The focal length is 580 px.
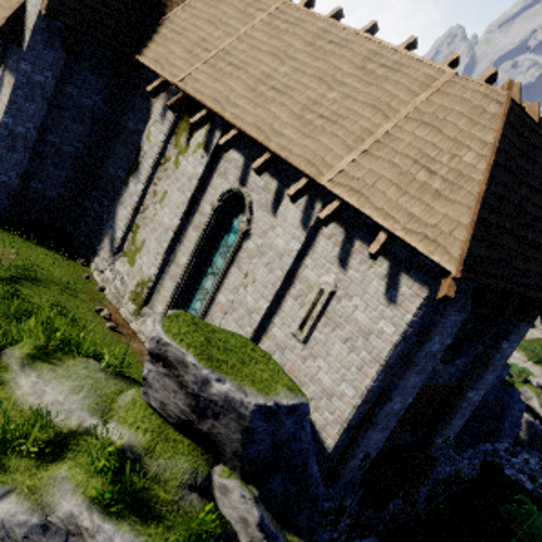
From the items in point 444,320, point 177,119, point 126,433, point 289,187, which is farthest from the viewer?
point 177,119

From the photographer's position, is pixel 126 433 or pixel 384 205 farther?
pixel 384 205

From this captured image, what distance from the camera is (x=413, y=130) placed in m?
11.7

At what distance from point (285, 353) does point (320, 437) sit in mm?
1942

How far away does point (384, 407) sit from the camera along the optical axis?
1135 cm

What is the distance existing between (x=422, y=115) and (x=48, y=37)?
10.1m

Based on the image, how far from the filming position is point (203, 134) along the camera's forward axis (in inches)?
591

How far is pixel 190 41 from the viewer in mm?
16483

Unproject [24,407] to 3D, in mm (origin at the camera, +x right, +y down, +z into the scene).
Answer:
(-3944, 2232, 9639)

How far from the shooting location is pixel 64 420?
31.3ft

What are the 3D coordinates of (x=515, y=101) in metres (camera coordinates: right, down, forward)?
(4.96, -3.41, 11.64)

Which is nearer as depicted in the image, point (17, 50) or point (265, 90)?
point (265, 90)

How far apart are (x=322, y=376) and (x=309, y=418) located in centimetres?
121

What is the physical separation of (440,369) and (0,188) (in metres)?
13.0

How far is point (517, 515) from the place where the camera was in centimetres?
1697

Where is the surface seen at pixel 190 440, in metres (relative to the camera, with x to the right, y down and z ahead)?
(-1.33, 2.89, 9.89)

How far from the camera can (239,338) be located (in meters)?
9.85

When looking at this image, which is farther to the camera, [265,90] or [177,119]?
[177,119]

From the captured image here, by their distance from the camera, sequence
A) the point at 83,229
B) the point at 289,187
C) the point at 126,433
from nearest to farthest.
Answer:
the point at 126,433
the point at 289,187
the point at 83,229

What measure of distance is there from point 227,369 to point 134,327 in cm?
746

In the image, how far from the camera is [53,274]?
1619cm

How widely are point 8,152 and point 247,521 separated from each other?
12.5m

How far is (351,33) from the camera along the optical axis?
14284mm
